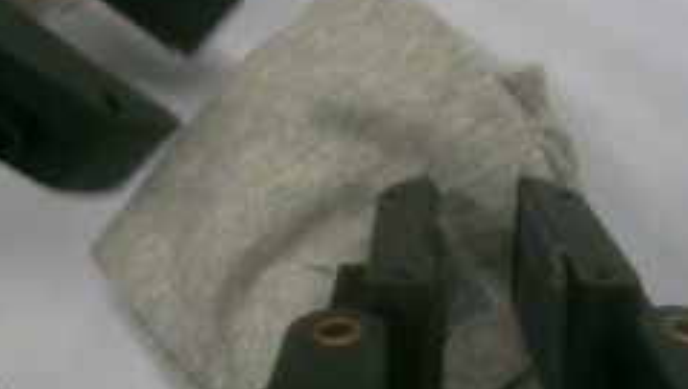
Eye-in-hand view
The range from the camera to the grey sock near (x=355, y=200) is 98 millimetres.
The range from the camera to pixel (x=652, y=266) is 120 millimetres.
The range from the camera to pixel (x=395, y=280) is 71 millimetres.
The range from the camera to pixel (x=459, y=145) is 93 millimetres.
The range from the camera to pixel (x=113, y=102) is 104 millimetres.
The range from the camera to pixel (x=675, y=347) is 61 millimetres.
